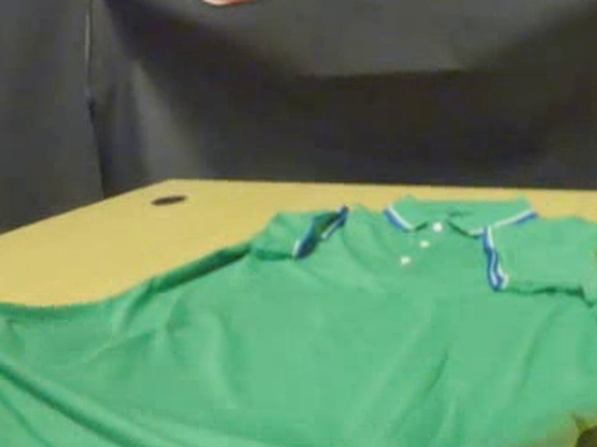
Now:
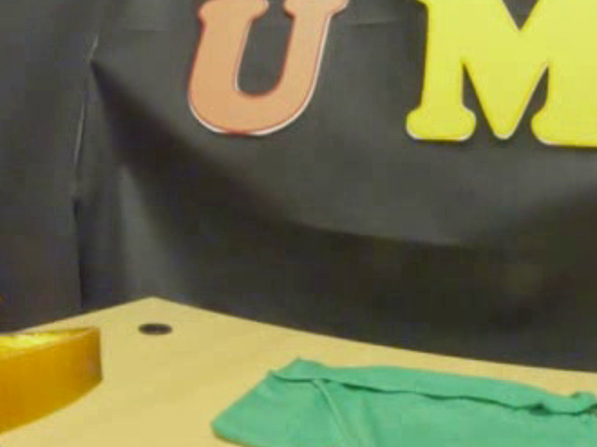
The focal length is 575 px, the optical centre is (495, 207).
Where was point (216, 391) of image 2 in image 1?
[223, 254]
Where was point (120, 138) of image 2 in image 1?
[126, 34]
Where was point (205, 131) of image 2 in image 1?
[206, 5]
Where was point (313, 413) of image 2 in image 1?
[322, 238]
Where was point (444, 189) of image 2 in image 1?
[448, 17]
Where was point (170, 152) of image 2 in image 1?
[176, 33]
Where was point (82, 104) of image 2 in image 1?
[86, 11]
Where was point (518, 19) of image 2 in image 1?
out of view
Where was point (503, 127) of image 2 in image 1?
out of view
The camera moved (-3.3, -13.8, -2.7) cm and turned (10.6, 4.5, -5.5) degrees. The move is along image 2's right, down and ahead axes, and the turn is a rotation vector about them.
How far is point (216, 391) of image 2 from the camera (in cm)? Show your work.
Same point in image 1: (223, 254)
Lens distortion: too large to triangulate
Depth ≈ 61.1 cm
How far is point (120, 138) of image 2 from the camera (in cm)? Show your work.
Same point in image 1: (126, 34)
Lens distortion: too large to triangulate
Depth ≈ 97.9 cm
